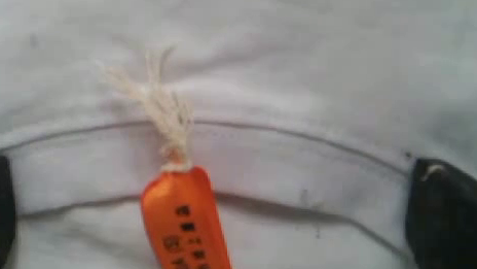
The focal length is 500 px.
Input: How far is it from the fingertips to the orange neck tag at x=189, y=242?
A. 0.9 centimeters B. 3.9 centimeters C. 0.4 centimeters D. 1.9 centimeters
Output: D
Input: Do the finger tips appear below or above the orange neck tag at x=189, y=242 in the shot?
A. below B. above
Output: B
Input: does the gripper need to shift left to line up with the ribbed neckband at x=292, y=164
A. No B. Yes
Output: A
